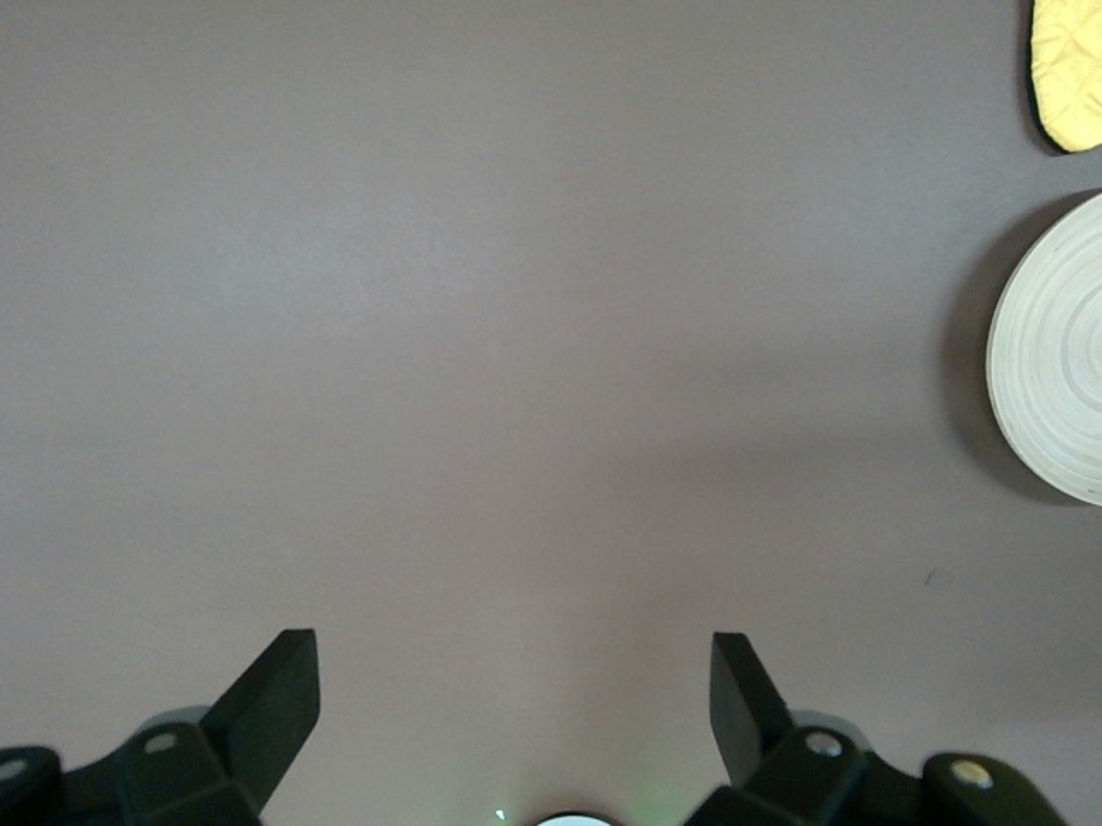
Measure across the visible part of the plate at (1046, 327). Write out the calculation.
Physical size: about 22.0 cm
Opposite edges: (1044, 234), (1044, 479)
Apparent size = 479 - 234 = 245 px
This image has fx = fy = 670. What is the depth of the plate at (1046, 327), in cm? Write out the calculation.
Distance = focal length * physical size / apparent size = 670 * 22.0 / 245 = 60.2 cm
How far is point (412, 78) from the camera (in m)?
0.592
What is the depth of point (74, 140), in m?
0.603
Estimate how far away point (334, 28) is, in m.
0.585
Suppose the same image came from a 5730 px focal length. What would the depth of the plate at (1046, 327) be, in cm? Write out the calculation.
Distance = focal length * physical size / apparent size = 5730 * 22.0 / 245 = 514.5 cm
